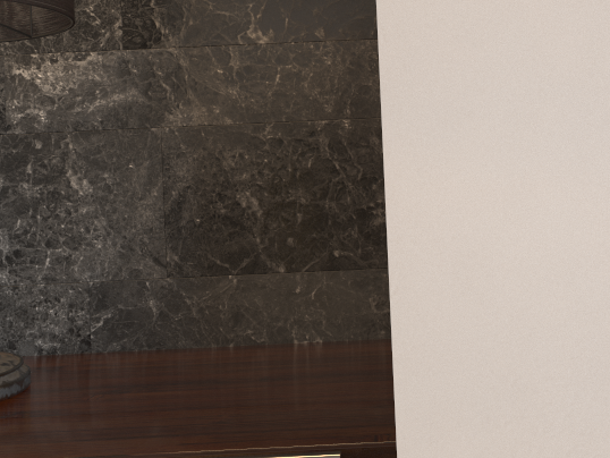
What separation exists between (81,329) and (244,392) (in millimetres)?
538

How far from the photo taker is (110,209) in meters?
1.90

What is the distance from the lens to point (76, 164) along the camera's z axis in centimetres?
190

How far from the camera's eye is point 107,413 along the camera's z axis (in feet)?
4.68

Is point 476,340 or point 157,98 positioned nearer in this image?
point 476,340

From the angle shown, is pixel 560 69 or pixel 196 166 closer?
pixel 560 69

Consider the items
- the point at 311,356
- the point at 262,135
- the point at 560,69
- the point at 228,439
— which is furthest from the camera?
the point at 262,135

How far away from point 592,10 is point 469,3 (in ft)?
0.37

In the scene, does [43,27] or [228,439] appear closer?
[228,439]

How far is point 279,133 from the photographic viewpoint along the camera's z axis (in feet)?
6.10

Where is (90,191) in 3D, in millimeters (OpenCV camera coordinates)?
(-394, -73, 1901)

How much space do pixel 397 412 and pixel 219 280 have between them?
102cm

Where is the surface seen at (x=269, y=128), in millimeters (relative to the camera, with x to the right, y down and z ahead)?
(-65, -187, 1862)

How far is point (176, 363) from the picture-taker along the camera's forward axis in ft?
5.77

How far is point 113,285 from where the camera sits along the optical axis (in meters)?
1.91

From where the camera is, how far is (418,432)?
89 cm

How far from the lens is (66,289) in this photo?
1.92 meters

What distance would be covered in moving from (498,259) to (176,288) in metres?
1.09

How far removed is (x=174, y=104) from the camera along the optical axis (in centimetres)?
188

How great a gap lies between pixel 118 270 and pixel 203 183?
22 centimetres

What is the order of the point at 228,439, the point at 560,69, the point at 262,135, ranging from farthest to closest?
the point at 262,135 > the point at 228,439 > the point at 560,69

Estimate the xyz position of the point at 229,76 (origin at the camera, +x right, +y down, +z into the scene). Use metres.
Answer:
(-0.14, -0.28, 1.86)

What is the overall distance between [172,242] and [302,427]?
704mm
